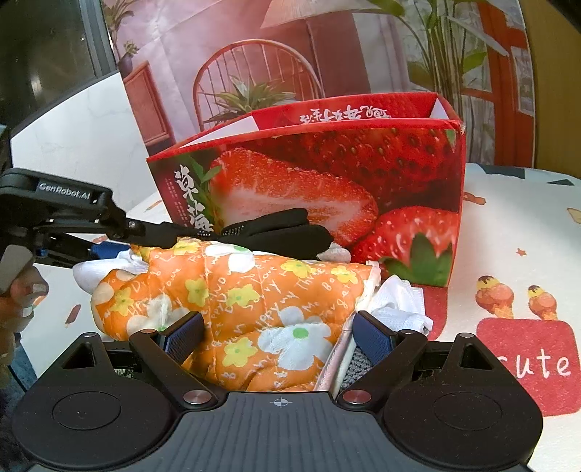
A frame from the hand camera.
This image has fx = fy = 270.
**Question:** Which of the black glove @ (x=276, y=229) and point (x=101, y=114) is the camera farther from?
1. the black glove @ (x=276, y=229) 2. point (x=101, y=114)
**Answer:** 2

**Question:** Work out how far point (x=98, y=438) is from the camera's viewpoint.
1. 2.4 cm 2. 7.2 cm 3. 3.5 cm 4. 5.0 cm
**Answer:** 3

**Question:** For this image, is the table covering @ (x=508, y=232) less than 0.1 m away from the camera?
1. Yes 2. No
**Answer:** 2

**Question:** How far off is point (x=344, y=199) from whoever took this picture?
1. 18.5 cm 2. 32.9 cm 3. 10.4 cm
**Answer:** 1

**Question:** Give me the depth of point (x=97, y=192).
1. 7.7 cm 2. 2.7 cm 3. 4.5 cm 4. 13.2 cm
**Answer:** 4

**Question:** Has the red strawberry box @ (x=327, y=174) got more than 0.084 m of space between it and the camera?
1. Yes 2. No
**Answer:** 1

